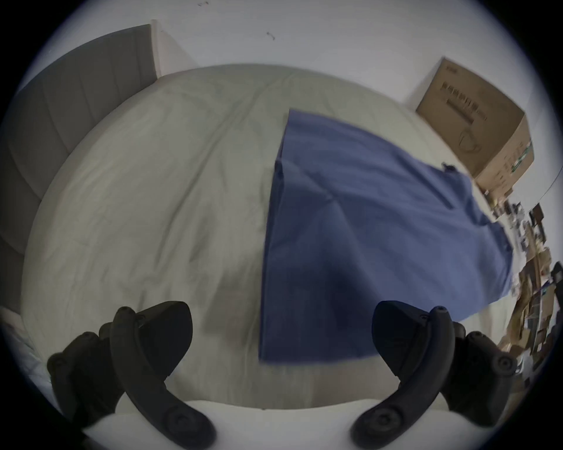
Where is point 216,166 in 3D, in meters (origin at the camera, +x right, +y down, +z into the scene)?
(-0.068, -0.062, 0.160)

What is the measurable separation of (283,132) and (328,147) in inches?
2.52

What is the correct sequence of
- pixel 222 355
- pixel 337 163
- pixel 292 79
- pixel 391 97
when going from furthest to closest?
1. pixel 391 97
2. pixel 292 79
3. pixel 337 163
4. pixel 222 355

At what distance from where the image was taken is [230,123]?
0.665ft

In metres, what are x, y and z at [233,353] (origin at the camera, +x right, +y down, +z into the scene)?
(-0.033, 0.086, 0.087)

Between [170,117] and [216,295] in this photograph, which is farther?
[170,117]

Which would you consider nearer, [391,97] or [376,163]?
[376,163]

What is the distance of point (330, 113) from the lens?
0.870 ft

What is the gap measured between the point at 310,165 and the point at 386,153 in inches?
6.00

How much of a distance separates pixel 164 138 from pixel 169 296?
0.212 meters

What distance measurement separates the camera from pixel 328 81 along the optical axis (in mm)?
436

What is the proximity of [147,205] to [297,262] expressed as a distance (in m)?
0.151

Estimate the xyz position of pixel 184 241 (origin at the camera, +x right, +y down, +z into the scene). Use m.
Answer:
(-0.078, 0.013, 0.119)

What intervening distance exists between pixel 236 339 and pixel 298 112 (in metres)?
0.318

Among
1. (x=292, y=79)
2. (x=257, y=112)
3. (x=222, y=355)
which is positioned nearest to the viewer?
(x=222, y=355)

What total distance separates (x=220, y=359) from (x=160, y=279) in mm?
73

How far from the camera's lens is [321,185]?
0.540ft

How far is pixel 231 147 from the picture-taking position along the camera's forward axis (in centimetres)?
17.6

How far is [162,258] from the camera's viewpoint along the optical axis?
11.0 cm

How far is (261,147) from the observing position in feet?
0.596

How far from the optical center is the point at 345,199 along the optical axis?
6.35 inches

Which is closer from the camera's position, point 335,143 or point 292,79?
point 335,143

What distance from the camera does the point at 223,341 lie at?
3.56 inches
